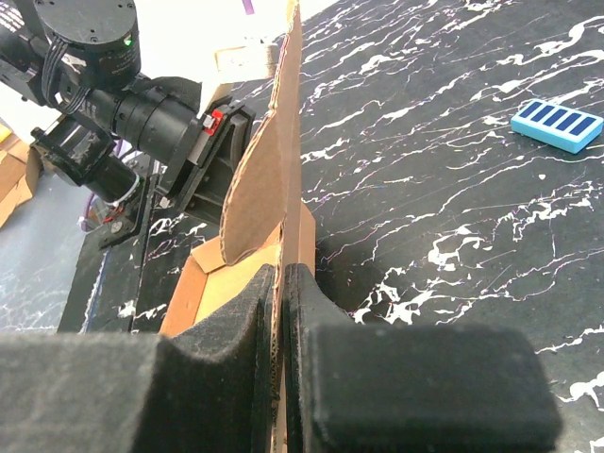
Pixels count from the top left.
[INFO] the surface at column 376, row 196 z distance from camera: 13.8 in
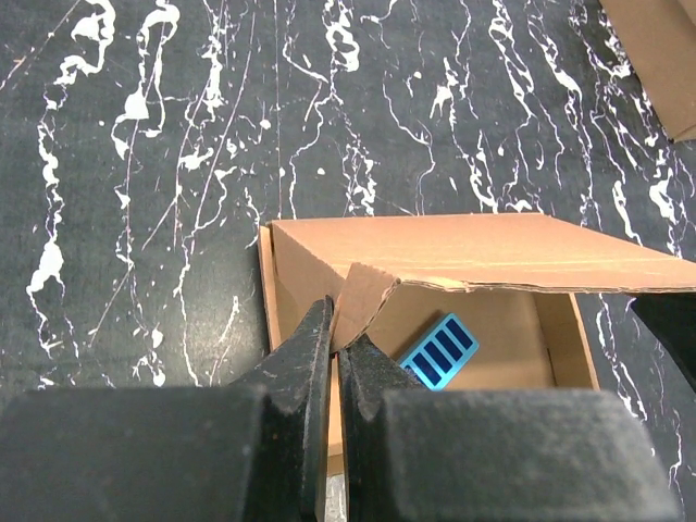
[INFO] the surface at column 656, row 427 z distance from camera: 12.5 in
